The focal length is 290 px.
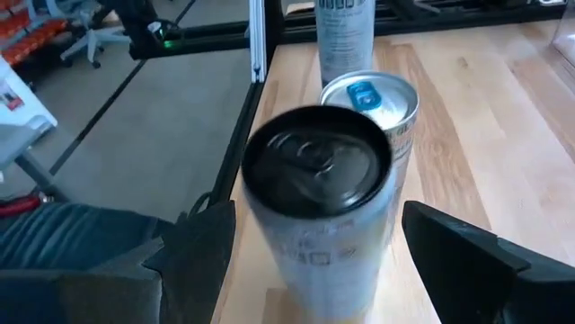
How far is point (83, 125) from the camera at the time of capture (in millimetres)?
2007

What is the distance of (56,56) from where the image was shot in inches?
109.79

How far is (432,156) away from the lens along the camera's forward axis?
29.2 centimetres

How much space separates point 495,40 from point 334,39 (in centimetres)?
28.9

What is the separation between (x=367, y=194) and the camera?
3.67 inches

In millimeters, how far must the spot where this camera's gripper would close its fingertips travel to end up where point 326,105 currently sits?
42

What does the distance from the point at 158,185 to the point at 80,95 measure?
1440mm

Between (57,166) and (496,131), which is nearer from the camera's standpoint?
(496,131)

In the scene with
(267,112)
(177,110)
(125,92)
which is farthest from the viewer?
(125,92)

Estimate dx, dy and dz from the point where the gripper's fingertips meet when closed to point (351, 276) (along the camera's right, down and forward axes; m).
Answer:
(0.016, 0.030, 0.017)

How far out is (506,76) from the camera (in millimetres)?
357

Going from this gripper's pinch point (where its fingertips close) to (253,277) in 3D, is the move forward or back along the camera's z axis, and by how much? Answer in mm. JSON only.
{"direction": "forward", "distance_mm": 126}

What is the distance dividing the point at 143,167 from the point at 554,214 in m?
1.721

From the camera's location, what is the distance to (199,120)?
1.827m

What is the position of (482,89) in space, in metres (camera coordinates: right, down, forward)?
(0.229, -0.090, 0.348)

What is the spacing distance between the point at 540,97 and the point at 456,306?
0.359m

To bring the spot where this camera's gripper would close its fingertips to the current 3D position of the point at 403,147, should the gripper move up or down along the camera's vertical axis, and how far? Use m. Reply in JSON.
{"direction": "up", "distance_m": 0.028}

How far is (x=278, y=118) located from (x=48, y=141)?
8.024 ft

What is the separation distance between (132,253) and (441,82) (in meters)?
0.398

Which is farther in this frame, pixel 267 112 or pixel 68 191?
pixel 68 191

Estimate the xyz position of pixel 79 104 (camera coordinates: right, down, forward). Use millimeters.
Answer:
(-1623, -458, 2219)

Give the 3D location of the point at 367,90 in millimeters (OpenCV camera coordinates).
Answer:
(41, -40, 157)

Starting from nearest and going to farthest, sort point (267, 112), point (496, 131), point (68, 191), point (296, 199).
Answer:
point (296, 199)
point (496, 131)
point (267, 112)
point (68, 191)

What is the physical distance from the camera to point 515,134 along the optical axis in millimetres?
294

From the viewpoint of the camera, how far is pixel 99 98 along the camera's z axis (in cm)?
223.9

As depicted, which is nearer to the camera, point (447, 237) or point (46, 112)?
point (447, 237)

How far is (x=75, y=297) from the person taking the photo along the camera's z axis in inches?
1.52
